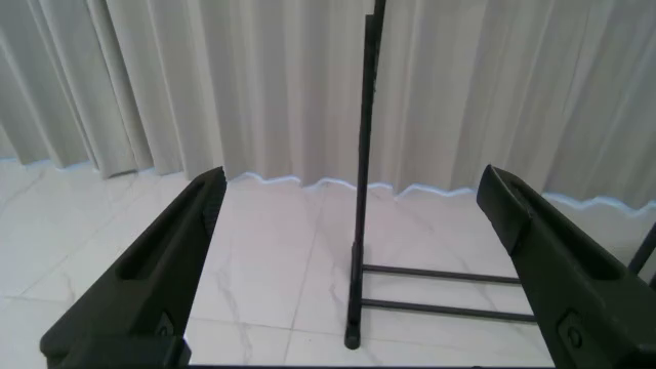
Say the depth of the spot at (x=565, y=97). 1.215 metres.
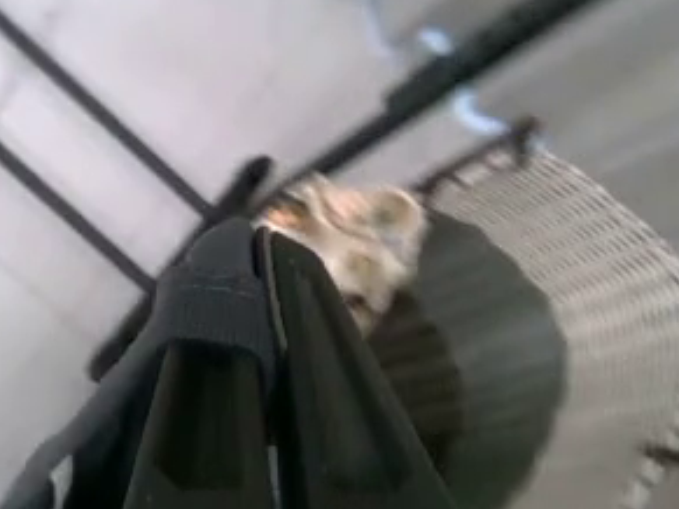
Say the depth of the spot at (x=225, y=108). 1.120 metres.
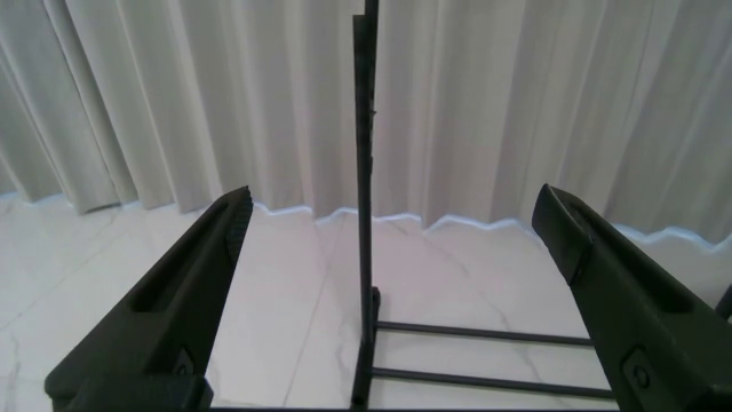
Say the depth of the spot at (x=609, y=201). 1.262 metres.
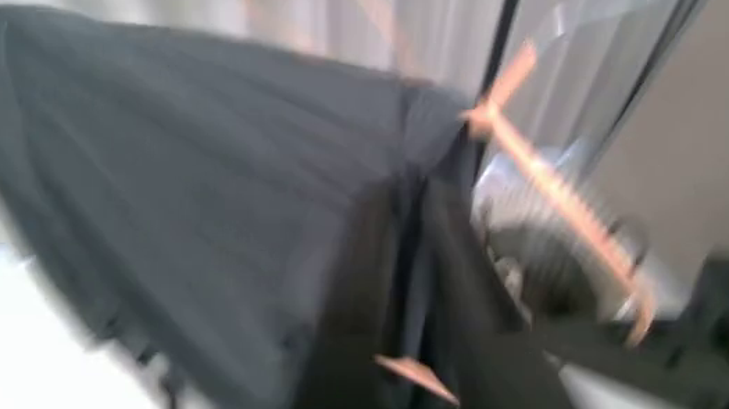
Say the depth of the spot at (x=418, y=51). 1.327 metres.
